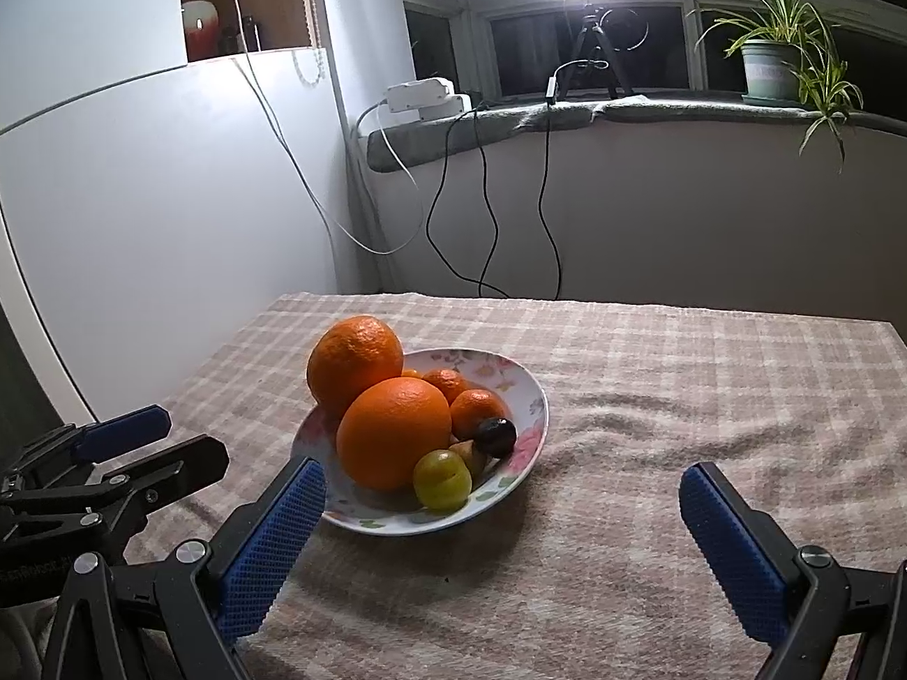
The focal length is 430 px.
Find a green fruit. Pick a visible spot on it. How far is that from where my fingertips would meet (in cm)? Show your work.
Where the fingertips would meet: pixel (502, 459), depth ≈ 12.9 cm
Green fruit: pixel (444, 483), depth ≈ 21.9 cm
Ahead = object depth - fingertip depth = 21.9 - 12.9 = 9.0 cm
Right of the fingertips ≈ -3.0 cm
Down from the fingertips ≈ 3.9 cm
Distance = √(ahead² + right² + down²) = √(9.0² + (-3.0)² + 3.9²) = 10.3 cm
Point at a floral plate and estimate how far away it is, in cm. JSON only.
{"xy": [355, 508], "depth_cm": 22.9}
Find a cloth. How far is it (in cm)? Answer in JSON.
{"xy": [557, 650], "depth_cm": 16.4}
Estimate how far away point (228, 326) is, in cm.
53.3
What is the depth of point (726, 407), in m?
0.28
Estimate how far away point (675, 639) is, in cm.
15.5
